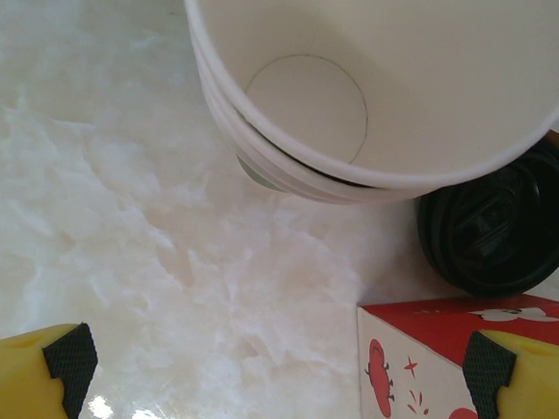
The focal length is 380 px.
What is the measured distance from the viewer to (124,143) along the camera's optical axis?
0.718 feet

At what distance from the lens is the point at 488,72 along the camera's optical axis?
9.9 centimetres

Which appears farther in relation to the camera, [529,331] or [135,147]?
[135,147]

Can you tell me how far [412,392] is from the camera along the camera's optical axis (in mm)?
164

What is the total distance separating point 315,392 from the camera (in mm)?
226

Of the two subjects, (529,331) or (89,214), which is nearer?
(529,331)

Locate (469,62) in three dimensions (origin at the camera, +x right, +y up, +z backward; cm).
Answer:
(5.4, 4.2, -10.7)

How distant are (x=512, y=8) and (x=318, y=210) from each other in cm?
15.1

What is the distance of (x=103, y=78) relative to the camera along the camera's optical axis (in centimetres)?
21.9

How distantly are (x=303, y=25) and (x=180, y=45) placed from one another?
98 mm

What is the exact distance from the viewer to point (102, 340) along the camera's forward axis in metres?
0.212

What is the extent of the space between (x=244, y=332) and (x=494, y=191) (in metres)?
0.168

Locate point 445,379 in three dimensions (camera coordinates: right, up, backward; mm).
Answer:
(61, -63, -139)

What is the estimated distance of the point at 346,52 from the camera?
169mm

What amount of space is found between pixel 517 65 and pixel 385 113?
72 mm

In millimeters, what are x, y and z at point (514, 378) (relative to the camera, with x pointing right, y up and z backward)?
(48, -35, -77)

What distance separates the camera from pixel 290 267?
228 mm

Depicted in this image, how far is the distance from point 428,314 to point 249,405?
11.5 centimetres

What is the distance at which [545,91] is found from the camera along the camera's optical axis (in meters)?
0.081

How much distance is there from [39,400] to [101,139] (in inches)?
6.74

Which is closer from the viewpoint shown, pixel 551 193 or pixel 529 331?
pixel 529 331
